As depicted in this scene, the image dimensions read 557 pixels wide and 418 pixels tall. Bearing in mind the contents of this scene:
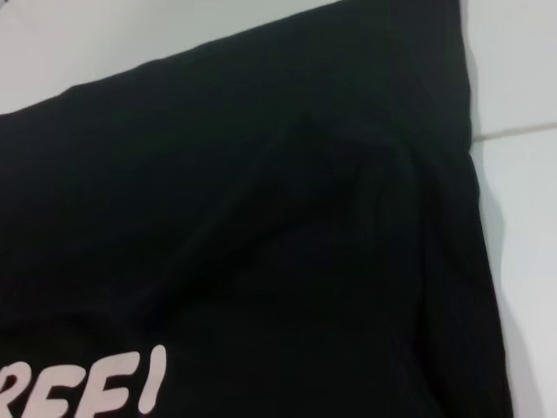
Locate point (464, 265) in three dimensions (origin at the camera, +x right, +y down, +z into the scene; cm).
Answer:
(8.7, 2.6, 25.5)

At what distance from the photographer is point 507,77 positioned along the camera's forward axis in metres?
0.331

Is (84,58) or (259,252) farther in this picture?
(84,58)

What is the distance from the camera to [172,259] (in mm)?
329

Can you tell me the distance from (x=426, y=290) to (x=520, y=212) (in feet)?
0.205

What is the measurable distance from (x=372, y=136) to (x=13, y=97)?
1.711 ft

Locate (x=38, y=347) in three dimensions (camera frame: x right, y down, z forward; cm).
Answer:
(-15.2, 8.4, 33.0)

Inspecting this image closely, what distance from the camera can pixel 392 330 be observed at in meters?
0.247

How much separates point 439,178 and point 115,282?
210mm

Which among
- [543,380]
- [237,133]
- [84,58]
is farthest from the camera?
[84,58]

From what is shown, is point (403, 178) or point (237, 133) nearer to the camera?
point (403, 178)

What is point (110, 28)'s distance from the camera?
68.1 centimetres

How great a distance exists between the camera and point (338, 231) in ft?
0.970

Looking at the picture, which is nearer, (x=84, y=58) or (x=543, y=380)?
(x=543, y=380)

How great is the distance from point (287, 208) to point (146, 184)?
0.433 ft

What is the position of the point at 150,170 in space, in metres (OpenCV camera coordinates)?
(-0.102, -0.031, 0.404)

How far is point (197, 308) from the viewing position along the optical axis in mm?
302

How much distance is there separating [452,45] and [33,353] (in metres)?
0.340

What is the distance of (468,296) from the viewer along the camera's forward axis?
0.805 ft

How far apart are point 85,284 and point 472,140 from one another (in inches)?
10.21

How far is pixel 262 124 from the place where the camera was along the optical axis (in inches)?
15.36

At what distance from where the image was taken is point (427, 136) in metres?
0.315

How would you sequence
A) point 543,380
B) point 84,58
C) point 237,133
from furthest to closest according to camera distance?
point 84,58 → point 237,133 → point 543,380
